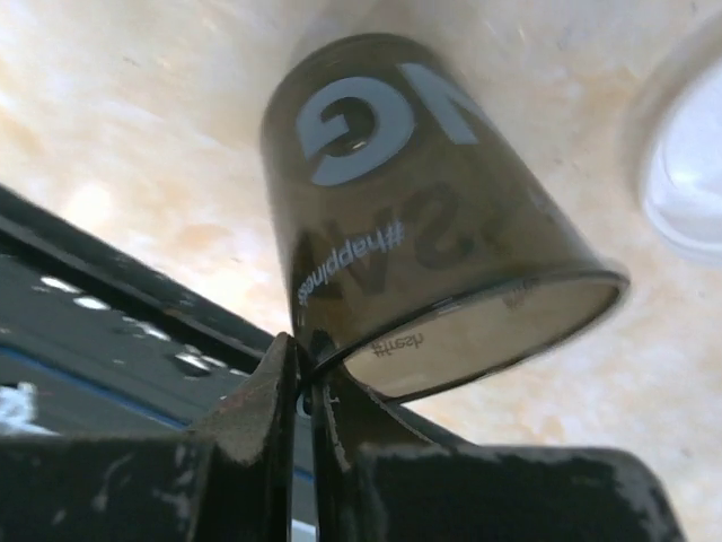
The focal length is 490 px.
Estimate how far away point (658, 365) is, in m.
0.273
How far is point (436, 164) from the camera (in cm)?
11.3
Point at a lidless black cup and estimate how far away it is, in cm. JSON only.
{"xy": [448, 277], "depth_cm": 9.8}
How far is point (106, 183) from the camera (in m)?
0.197
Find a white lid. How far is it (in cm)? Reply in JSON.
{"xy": [720, 168], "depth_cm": 19.5}
